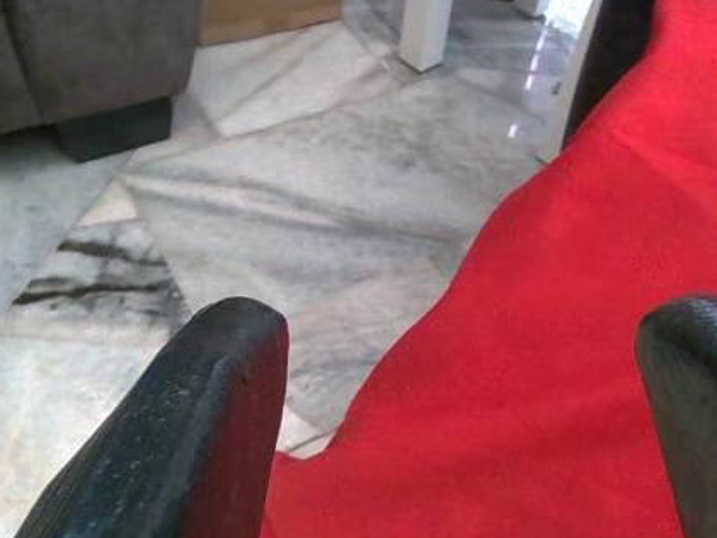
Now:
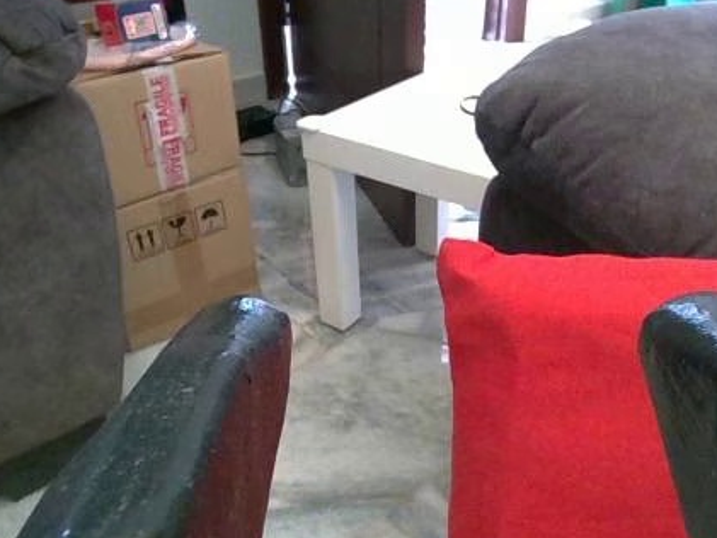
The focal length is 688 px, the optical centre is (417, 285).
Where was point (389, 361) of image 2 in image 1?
[461, 113]
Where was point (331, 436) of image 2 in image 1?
[388, 172]
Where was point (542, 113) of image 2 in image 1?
out of view
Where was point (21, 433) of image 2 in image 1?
[88, 92]
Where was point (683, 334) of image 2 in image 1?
on the gripper
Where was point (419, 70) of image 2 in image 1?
out of view
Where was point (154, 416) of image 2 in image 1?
on the gripper
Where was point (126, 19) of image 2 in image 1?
out of view
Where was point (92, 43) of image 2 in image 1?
out of view
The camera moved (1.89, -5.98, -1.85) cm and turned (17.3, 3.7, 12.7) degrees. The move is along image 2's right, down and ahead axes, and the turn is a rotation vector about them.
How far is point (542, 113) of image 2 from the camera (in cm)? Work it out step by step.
In image 1: out of view, so can't triangulate
Estimated depth: about 41.4 cm
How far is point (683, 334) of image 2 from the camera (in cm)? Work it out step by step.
In image 1: it moves with the camera, so can't triangulate
Estimated depth: about 9.0 cm
